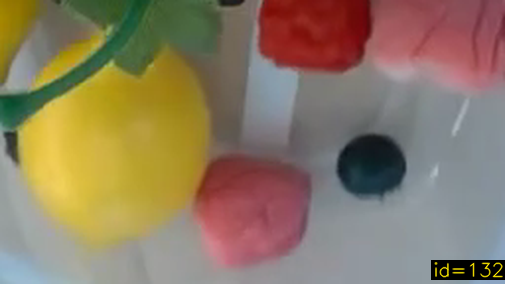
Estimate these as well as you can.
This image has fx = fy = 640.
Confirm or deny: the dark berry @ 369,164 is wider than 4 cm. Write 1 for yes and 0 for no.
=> 0
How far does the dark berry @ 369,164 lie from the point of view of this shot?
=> approx. 14.6 cm
